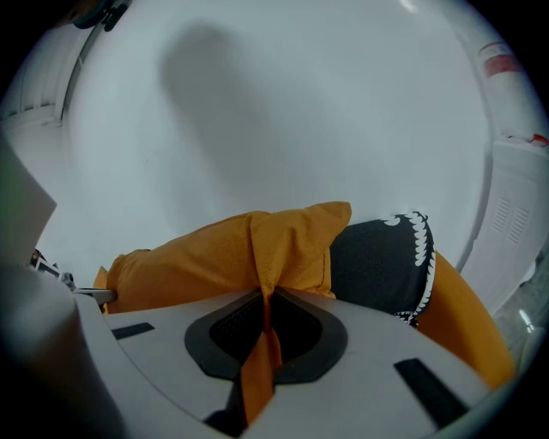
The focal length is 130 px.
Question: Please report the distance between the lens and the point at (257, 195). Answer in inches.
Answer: 11.1 in.

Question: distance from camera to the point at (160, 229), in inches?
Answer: 15.4 in.

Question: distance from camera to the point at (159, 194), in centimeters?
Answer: 32.2 cm.

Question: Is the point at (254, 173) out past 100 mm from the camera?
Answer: Yes.

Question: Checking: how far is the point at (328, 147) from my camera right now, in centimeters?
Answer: 21.4 cm.

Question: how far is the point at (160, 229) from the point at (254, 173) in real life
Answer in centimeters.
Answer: 42.4 cm.

